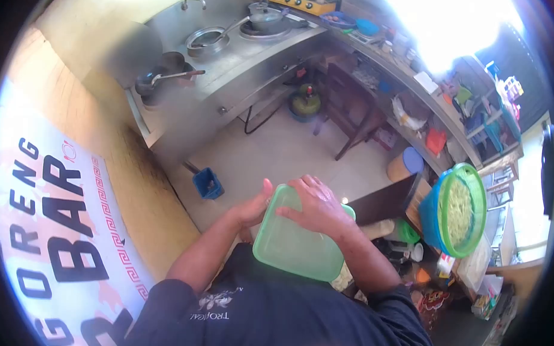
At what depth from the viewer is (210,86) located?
0.88m

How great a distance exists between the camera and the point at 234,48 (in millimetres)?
1025

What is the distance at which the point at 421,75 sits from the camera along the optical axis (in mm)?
842

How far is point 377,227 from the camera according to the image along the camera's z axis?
2.055 feet

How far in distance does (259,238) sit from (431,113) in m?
1.57

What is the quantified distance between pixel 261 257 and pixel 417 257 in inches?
24.30

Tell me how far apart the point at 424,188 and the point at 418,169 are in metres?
1.06

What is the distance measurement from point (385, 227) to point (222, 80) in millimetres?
1043

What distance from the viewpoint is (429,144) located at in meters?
1.11

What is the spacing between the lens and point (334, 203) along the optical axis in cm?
33.5

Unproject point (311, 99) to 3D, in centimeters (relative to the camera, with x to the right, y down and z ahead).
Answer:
(28.7, -61.1, 144.4)

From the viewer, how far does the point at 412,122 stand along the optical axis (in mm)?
1060

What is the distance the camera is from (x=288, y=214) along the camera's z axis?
0.36 meters

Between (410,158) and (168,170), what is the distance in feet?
5.88

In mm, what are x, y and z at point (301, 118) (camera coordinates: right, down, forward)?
(218, -478, 1587)

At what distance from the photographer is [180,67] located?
83.1 cm

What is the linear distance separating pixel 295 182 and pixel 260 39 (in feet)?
3.75

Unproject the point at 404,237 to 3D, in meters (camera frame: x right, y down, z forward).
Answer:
(0.479, 0.242, 0.548)
